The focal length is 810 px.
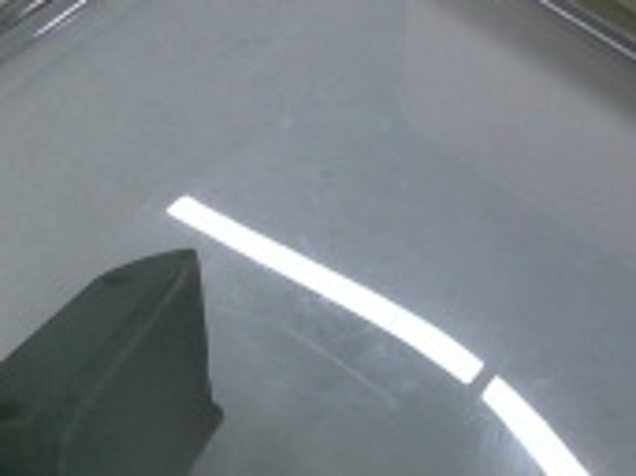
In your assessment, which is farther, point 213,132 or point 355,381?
point 213,132

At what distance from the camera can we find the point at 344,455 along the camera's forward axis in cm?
10.7

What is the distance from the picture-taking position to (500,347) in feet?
0.36

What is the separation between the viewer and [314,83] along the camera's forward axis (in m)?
0.14

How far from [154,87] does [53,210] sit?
0.03 m

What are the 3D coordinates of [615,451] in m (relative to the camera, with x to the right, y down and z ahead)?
(0.038, 0.028, 0.099)

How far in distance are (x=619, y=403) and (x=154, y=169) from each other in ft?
0.27

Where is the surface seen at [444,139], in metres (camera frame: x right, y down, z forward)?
(0.021, -0.016, 0.128)

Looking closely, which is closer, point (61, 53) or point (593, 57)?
point (593, 57)

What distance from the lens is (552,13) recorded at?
0.14 metres

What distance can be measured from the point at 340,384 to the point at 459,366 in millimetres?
17

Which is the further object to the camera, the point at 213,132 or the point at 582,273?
the point at 213,132

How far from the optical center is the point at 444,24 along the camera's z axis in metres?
0.14

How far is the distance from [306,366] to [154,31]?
0.07m

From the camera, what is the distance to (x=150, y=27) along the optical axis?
0.15 meters

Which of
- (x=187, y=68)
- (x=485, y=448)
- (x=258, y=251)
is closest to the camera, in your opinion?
(x=485, y=448)

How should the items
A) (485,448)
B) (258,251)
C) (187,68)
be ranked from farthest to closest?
(187,68)
(258,251)
(485,448)

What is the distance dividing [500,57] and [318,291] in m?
0.05

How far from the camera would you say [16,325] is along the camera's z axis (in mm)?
126

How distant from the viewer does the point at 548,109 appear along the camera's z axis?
127 mm

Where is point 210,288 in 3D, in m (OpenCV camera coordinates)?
(-0.015, 0.007, 0.123)

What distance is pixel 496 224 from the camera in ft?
0.39
